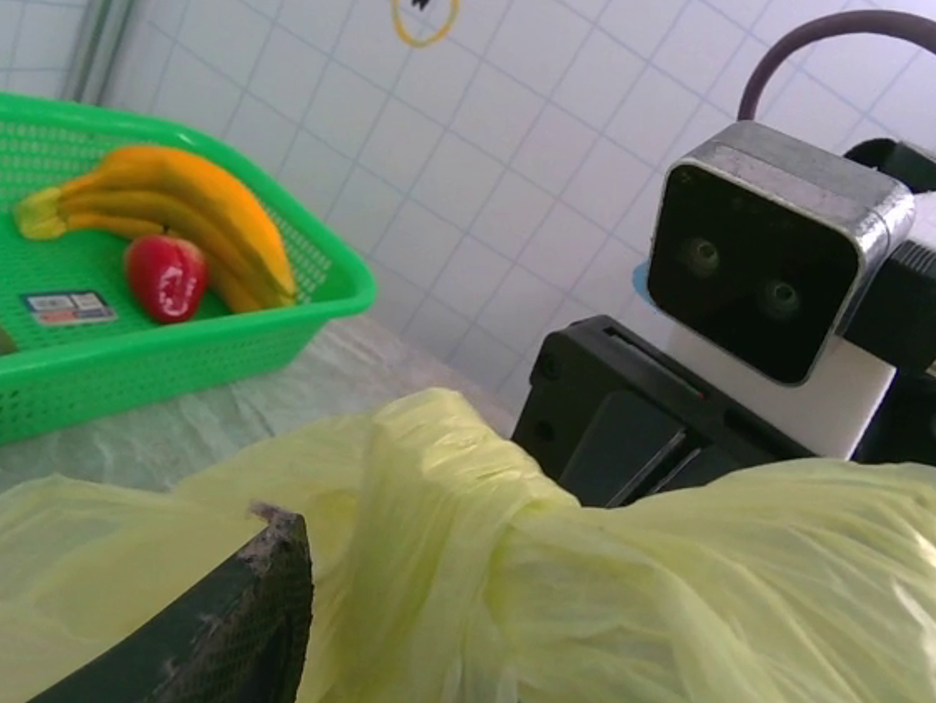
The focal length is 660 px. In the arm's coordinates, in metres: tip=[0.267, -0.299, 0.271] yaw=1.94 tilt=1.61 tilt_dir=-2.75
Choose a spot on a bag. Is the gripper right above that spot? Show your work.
Bag: pixel (443, 635)
Going straight down, the gripper lands at: (496, 546)
Error right in the image ≈ 0.000 m
Error up in the image ≈ -0.005 m
Image right, in the arm's axes = (cos(yaw), sin(yaw)) = (cos(1.94), sin(1.94)) = (-0.361, 0.933)
Image up, in the arm's axes = (-sin(yaw), cos(yaw)) = (-0.933, -0.361)
Move = error right × image right + error up × image up = 0.000 × (-0.361, 0.933) + (-0.005) × (-0.933, -0.361) = (0.005, 0.002) m
New position = tip + move = (0.267, -0.299) + (0.005, 0.002) = (0.272, -0.297) m
Length of the move = √(0.005² + 0.002²) = 0.005 m
Lined up (within 0.02 m)? 0.005 < 0.02, so yes
